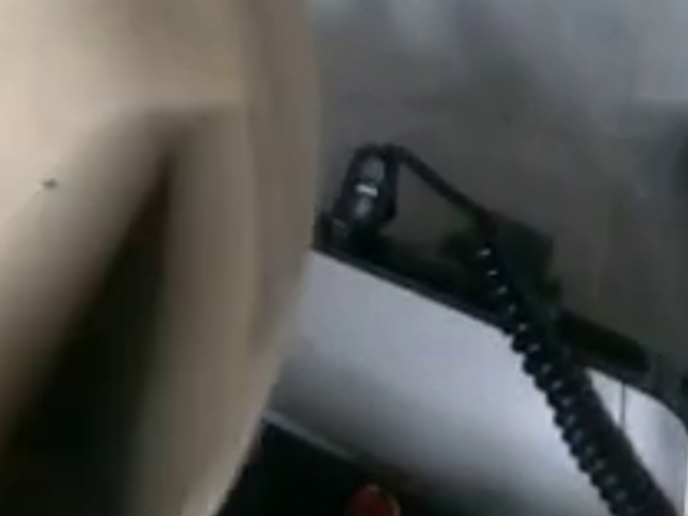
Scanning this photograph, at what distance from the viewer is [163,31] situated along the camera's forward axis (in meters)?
0.15

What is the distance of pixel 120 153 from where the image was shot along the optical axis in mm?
155

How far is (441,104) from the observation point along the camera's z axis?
2.385 feet

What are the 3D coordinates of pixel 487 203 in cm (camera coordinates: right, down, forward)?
(9.9, -3.8, 73.8)

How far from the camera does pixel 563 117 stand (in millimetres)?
706

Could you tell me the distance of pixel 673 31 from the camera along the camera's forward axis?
67.1cm

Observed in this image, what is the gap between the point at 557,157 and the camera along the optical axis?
0.71 meters

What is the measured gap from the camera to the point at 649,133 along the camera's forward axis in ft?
2.28

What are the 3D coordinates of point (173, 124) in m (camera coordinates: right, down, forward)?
(-0.024, -0.019, 0.151)

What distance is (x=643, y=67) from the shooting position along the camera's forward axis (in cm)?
68.3

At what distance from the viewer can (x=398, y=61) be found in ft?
2.38
